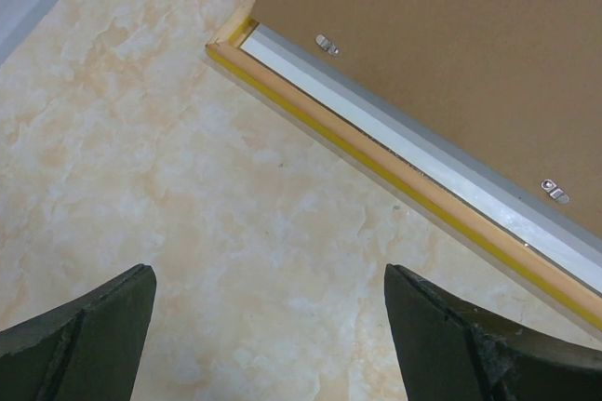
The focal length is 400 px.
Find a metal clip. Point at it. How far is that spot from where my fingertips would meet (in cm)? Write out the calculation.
Where the fingertips would meet: pixel (268, 275), depth: about 14.9 cm
Metal clip: pixel (555, 193), depth: about 31.0 cm
Forward = object depth - fingertip depth = 31.0 - 14.9 = 16.1 cm
Right of the fingertips: about 22.5 cm
Down from the fingertips: about -4.3 cm
Distance = sqrt(forward^2 + right^2 + down^2) = sqrt(16.1^2 + 22.5^2 + (-4.3)^2) = 28.0 cm
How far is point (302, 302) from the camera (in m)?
0.345
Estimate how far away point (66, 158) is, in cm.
39.0
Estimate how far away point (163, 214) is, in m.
0.371
